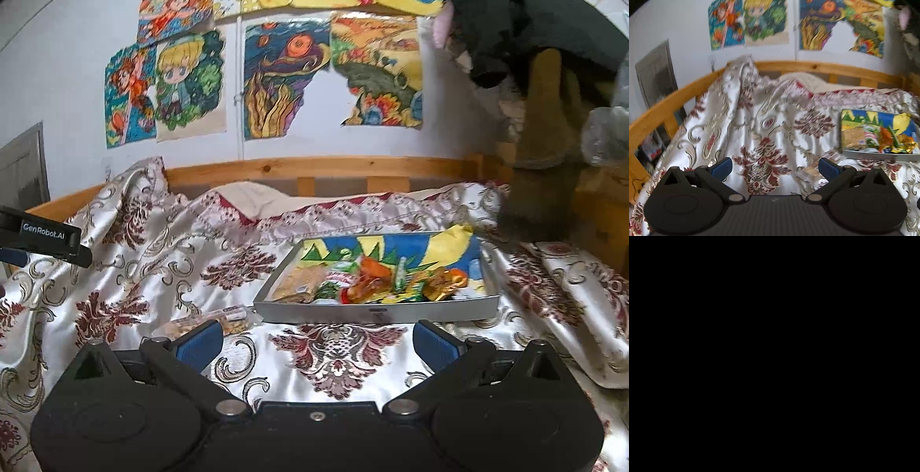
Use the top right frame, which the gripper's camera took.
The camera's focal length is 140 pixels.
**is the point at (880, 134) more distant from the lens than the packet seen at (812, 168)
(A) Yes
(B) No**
A

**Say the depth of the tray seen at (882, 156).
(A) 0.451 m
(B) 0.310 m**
B

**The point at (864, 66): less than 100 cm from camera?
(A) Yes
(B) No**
A

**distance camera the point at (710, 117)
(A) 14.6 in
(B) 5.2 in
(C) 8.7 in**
A

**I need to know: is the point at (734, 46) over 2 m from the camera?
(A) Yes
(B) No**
B

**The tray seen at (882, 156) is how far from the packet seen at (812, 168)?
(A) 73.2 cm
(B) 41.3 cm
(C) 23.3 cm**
C

